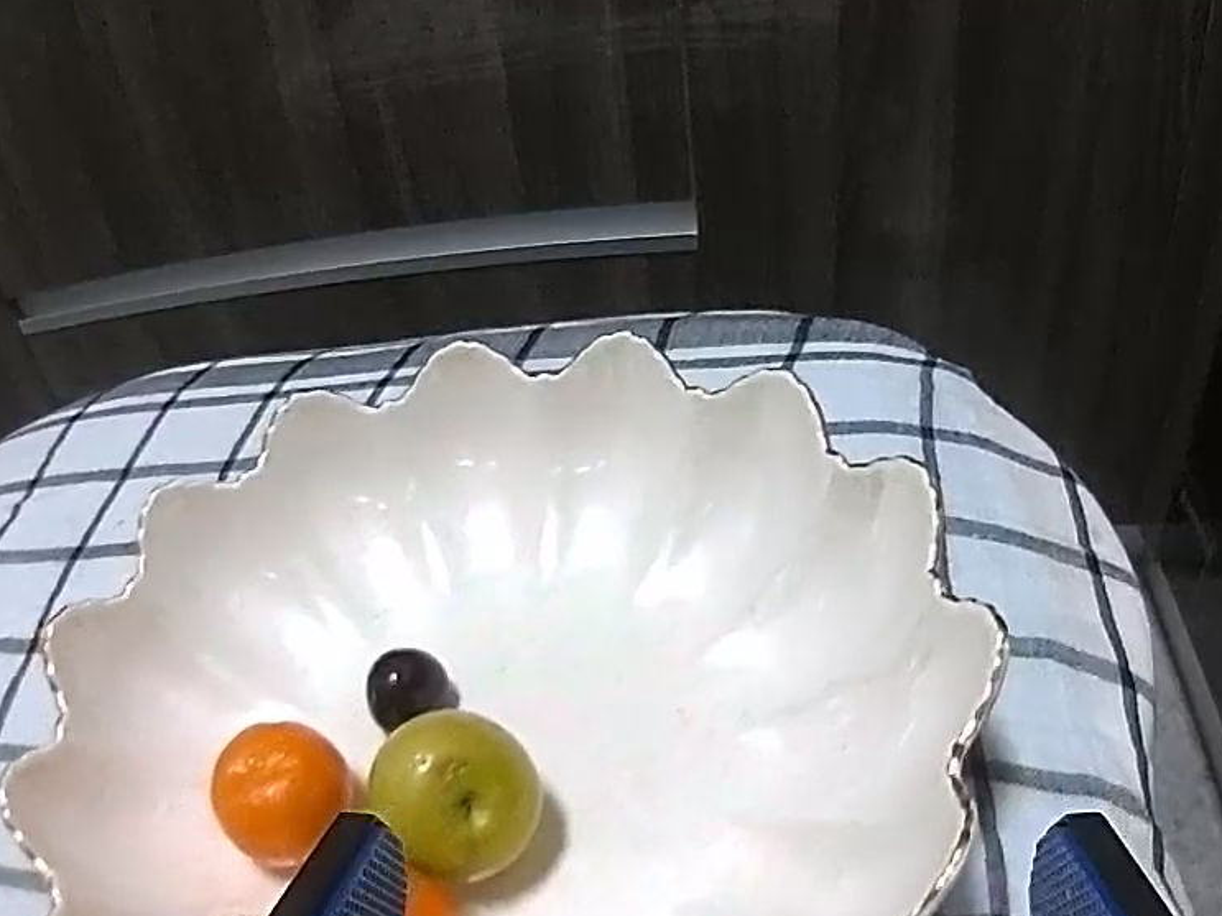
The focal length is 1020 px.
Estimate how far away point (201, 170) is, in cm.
63.2
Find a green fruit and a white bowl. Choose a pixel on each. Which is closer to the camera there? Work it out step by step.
Green fruit: pixel (454, 783), depth ≈ 25.3 cm
White bowl: pixel (737, 673), depth ≈ 32.4 cm
Compare the depths: 25.3 < 32.4
Answer: green fruit
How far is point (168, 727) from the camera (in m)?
0.296
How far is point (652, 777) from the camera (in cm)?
30.1
